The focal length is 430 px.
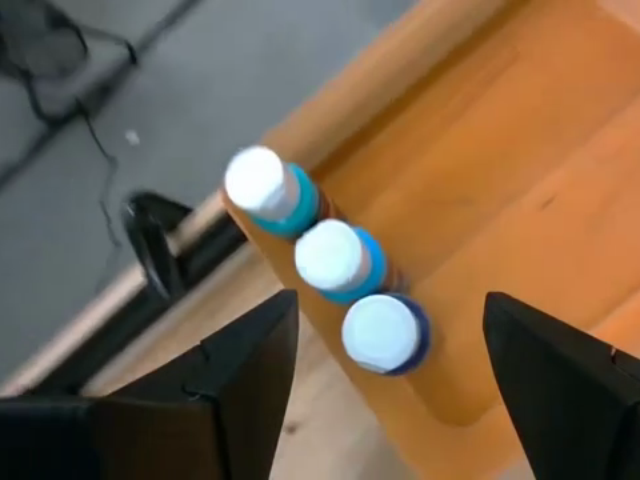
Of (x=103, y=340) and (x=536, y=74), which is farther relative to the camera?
(x=103, y=340)

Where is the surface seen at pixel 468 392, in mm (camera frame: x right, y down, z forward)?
(80, 82, 226)

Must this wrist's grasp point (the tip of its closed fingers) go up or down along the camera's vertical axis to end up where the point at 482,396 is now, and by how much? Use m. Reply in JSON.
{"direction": "down", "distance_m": 0.064}

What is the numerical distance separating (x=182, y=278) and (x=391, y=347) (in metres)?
0.172

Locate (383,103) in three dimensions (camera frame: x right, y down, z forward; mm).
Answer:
(39, -83, 260)

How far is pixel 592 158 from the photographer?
9.07 inches

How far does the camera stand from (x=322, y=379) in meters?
0.255

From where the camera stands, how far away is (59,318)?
145.4cm

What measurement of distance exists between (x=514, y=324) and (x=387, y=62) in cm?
18.7

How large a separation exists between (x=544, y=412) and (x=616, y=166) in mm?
207

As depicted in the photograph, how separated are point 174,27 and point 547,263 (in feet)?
5.462

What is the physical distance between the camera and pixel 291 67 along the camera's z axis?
4.479ft

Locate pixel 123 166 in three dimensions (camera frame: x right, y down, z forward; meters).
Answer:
(-0.656, -0.248, 1.499)

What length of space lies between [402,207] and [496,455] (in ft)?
0.477

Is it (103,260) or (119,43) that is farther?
(119,43)

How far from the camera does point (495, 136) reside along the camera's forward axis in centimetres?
25.1

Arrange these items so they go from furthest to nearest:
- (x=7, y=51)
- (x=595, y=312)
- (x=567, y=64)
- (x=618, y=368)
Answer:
(x=7, y=51), (x=567, y=64), (x=595, y=312), (x=618, y=368)

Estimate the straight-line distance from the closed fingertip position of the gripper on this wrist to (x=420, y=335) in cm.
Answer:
4.9

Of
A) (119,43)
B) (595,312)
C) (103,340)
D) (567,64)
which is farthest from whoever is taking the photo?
(119,43)

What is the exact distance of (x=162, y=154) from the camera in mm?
1457

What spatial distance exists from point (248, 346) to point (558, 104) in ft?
0.806

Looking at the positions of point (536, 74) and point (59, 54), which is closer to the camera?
point (536, 74)

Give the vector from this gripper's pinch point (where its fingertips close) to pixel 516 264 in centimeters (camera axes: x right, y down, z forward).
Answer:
(9.1, -0.6, 12.4)

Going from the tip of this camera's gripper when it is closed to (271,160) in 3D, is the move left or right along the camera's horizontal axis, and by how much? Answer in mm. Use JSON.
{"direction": "left", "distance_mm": 38}

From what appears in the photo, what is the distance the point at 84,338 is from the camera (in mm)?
297

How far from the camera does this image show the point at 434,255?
9.80 inches

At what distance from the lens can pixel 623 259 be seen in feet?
0.704
